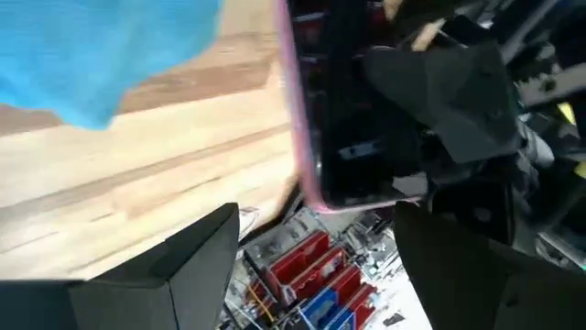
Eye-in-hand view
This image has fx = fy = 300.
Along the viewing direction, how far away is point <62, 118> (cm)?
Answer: About 18.5 cm
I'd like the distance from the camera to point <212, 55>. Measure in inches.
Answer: About 9.8 in
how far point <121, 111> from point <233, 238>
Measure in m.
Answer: About 0.187 m
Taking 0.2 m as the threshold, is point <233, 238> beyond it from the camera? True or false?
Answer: False
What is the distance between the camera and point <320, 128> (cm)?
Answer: About 15.2 cm
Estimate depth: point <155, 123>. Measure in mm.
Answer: About 258 mm
